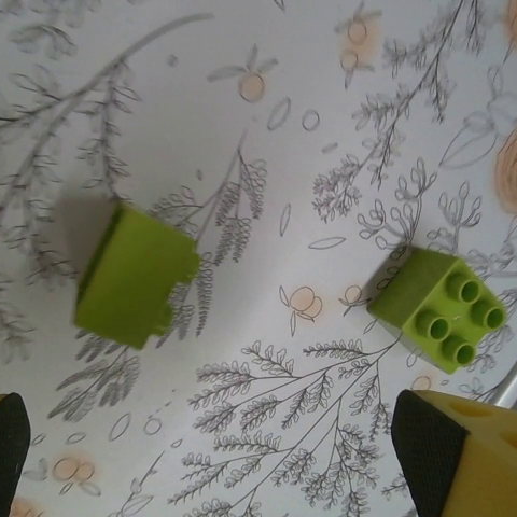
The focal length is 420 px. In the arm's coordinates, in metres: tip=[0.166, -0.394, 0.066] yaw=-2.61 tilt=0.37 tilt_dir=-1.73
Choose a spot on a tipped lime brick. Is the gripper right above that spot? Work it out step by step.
Tipped lime brick: at (136, 275)
Going straight down, the gripper lands at: (172, 337)
Gap right in the image ≈ -0.013 m
Gap up in the image ≈ 0.029 m
Image right, in the arm's axes = (cos(yaw), sin(yaw)) = (cos(-2.61), sin(-2.61)) = (-0.862, -0.507)
Image up, in the arm's axes = (-sin(yaw), cos(yaw)) = (0.507, -0.862)
Move = gap right × image right + gap up × image up = -0.013 × (-0.862, -0.507) + 0.029 × (0.507, -0.862) = (0.026, -0.018) m
New position = tip + move = (0.166, -0.394) + (0.026, -0.018) = (0.192, -0.412) m
Distance to move = √(0.026² + (-0.018)²) = 0.032 m
Lined up (within 0.02 m)? 0.032 ≥ 0.02, so no
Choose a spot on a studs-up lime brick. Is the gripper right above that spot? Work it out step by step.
Studs-up lime brick: at (441, 307)
Going straight down, the gripper lands at: (172, 337)
Gap right in the image ≈ 0.088 m
Gap up in the image ≈ 0.008 m
Image right, in the arm's axes = (cos(yaw), sin(yaw)) = (cos(-2.61), sin(-2.61)) = (-0.862, -0.507)
Image up, in the arm's axes = (-sin(yaw), cos(yaw)) = (0.507, -0.862)
Move = gap right × image right + gap up × image up = 0.088 × (-0.862, -0.507) + 0.008 × (0.507, -0.862) = (-0.072, -0.052) m
New position = tip + move = (0.166, -0.394) + (-0.072, -0.052) = (0.094, -0.446) m
Distance to move = √((-0.072)² + (-0.052)²) = 0.089 m
Lined up (within 0.02 m)? 0.089 ≥ 0.02, so no
